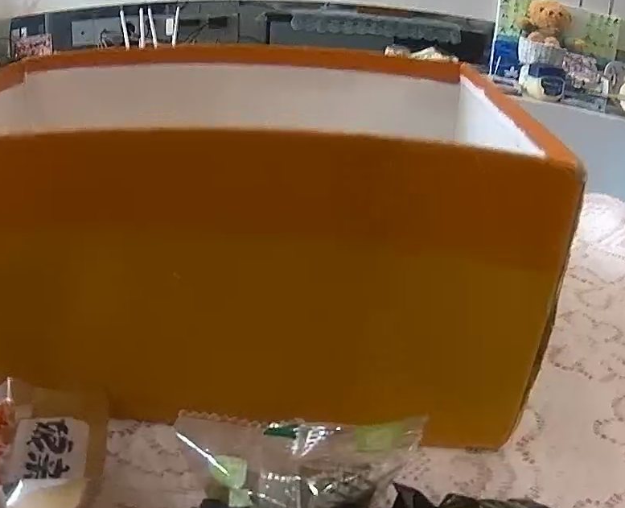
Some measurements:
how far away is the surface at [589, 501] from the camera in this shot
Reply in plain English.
Depth: 7.6 inches.

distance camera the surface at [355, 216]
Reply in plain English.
About 7.0 inches.

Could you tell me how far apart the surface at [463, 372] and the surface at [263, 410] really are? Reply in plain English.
Somewhere around 2.9 inches.

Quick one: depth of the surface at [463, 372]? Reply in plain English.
Its depth is about 7.8 inches.

